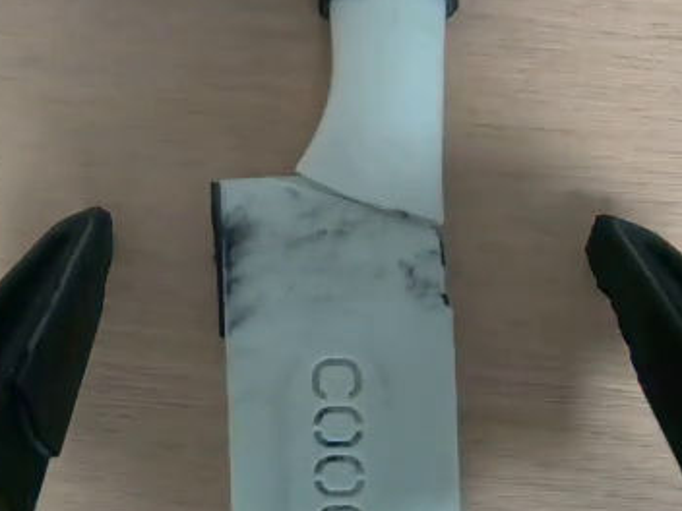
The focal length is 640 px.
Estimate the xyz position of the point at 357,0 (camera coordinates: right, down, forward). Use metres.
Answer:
(0.004, -0.057, 0.142)

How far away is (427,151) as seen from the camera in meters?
0.143

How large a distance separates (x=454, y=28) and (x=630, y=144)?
0.169 feet

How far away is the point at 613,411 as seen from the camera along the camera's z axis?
0.154 metres

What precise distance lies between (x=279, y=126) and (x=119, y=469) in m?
0.090

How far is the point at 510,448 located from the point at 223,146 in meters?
0.099

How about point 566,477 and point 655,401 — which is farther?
point 566,477

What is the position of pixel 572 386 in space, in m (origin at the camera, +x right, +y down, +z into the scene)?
(0.055, 0.031, 0.154)

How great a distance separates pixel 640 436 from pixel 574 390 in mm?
19

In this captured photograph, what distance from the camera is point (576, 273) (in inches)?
6.12

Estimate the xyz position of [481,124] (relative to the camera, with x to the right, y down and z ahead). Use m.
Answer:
(0.034, -0.032, 0.155)

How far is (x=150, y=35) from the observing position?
150 mm

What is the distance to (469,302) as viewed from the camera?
0.153m

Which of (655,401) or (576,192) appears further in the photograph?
(576,192)

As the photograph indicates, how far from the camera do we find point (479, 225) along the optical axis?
154mm

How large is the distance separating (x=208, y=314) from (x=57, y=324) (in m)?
0.052

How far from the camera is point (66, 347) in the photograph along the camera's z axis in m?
0.102

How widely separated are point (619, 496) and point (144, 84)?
15.0cm

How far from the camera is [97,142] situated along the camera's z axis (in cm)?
14.8

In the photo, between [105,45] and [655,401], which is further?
[105,45]

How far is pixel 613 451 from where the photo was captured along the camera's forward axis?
0.154 m
